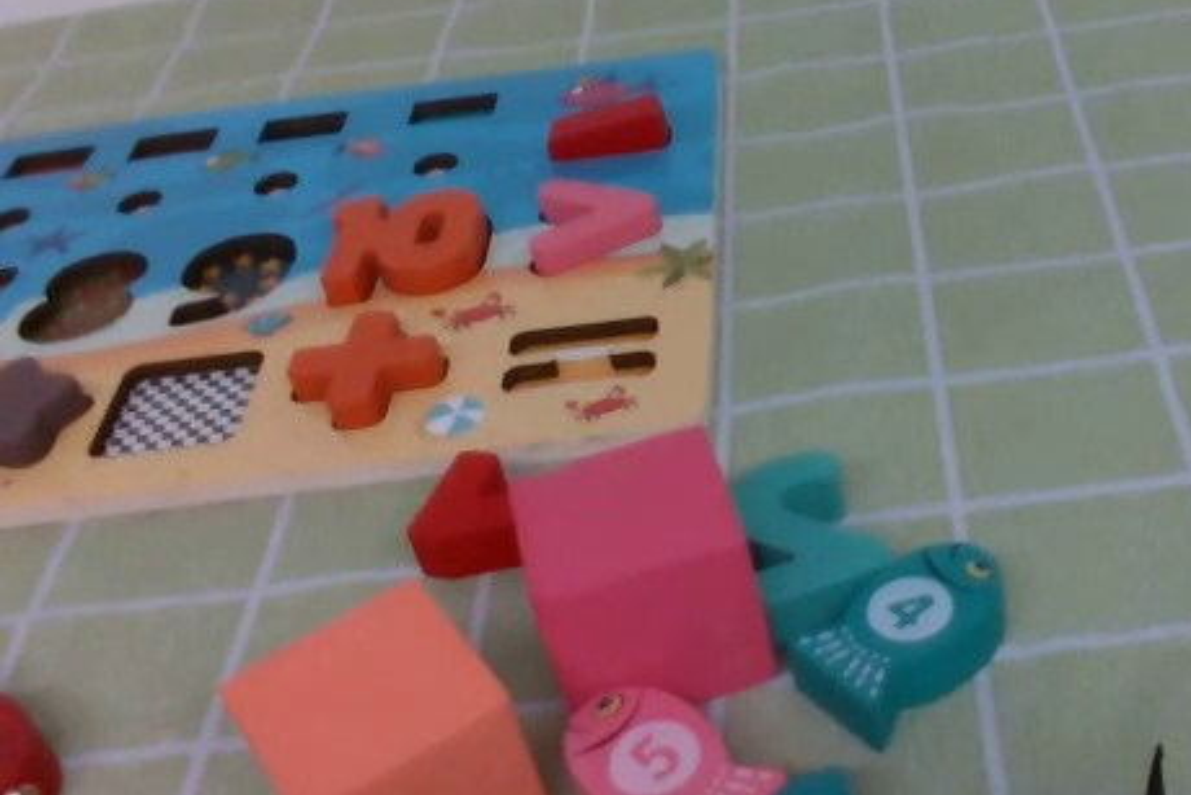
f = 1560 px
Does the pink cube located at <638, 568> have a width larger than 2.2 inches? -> no
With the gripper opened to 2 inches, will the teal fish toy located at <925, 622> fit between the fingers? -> yes
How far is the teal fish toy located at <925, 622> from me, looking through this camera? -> 10.6 inches
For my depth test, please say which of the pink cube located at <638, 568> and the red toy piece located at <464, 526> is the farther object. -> the red toy piece
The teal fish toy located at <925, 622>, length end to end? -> 1.6 inches
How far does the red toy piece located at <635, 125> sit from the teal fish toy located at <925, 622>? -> 7.9 inches
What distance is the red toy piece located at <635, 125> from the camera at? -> 16.5 inches
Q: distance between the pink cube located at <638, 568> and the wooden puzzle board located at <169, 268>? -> 8.2 inches
